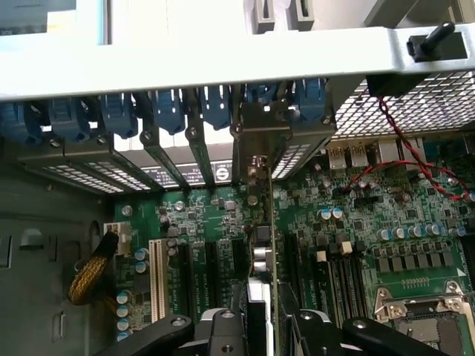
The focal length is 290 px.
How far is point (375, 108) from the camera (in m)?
0.17
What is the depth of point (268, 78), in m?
0.09
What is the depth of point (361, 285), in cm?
22.1
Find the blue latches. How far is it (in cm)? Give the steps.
Position in the image: (167, 111)
Endpoints: (155, 114), (183, 110)
Size in the image = sqrt((183 - 155)^2 + (114 - 110)^2) = 28 px
Real size ≈ 1.2 cm
Distance from the camera = focal length * real size / size in the image = 290 * 1.2 / 28 = 12.4 cm
